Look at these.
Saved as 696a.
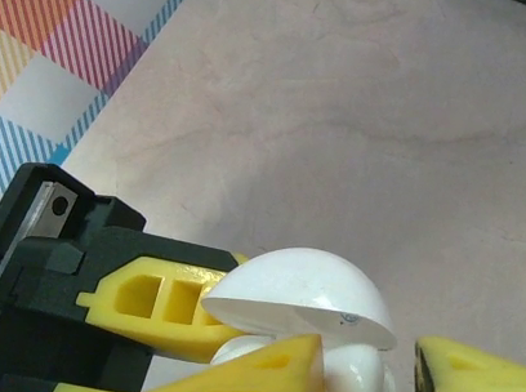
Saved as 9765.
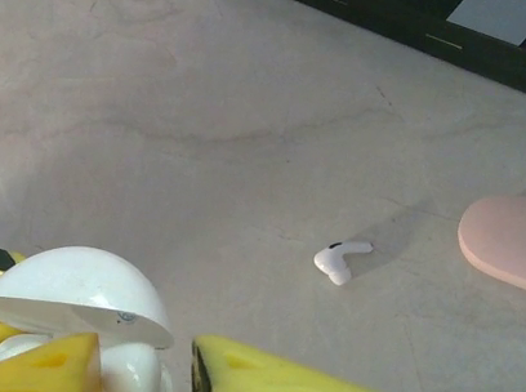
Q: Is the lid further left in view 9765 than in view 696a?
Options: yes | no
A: yes
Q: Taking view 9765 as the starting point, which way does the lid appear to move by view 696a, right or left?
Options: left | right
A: right
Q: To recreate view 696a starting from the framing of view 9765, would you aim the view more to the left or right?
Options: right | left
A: left
